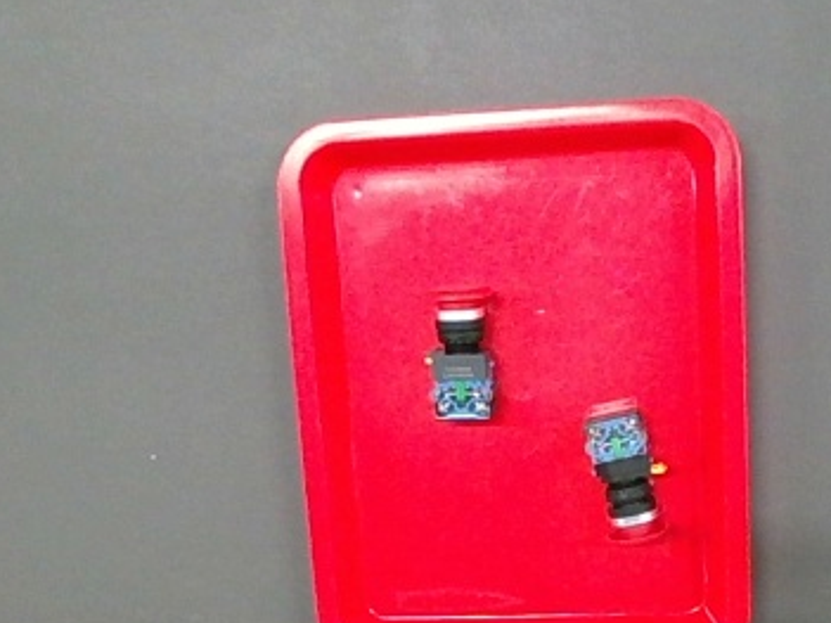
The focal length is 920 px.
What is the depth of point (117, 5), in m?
0.54
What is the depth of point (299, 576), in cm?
58.8
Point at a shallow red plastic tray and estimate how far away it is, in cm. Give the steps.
Position in the image: (469, 553)
Endpoints: (299, 396), (744, 380)
Span in pixels = √((744 - 299)² + (396 - 380)²) = 445 px
Actual span ≈ 26.2 cm
Distance = focal length × actual span / span in pixels = 920 × 26.2 / 445 = 54.2 cm
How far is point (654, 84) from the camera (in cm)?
52.5
